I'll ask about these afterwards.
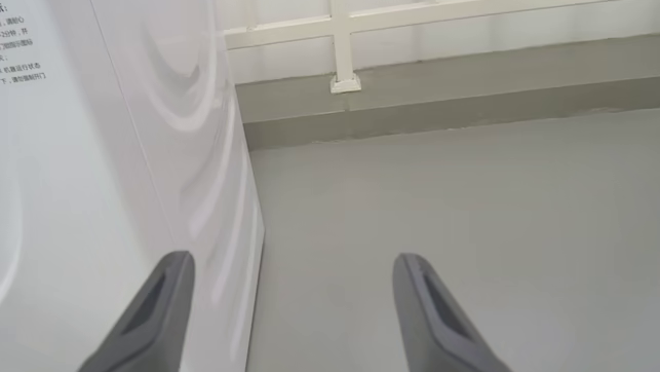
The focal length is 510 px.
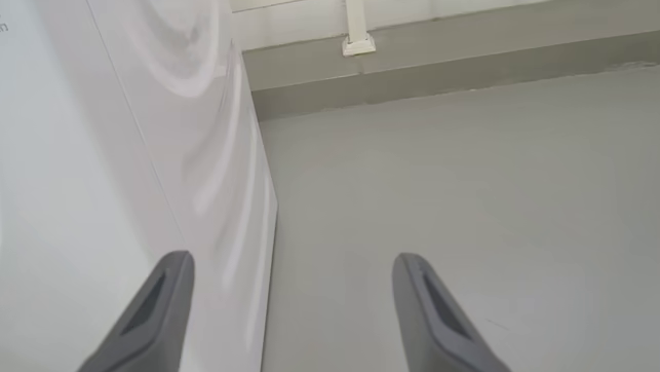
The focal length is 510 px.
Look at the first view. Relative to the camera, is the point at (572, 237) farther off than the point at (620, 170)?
no

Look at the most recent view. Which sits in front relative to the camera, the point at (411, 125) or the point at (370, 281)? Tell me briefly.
The point at (370, 281) sits closer.

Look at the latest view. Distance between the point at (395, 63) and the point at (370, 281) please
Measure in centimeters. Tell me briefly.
I get 58.7 centimetres.

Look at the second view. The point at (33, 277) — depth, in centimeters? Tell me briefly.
That's 33.3 centimetres.

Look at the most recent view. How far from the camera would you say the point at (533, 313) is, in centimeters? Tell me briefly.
I'd estimate 62.1 centimetres.

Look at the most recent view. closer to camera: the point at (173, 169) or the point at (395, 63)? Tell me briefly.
Going with the point at (173, 169).

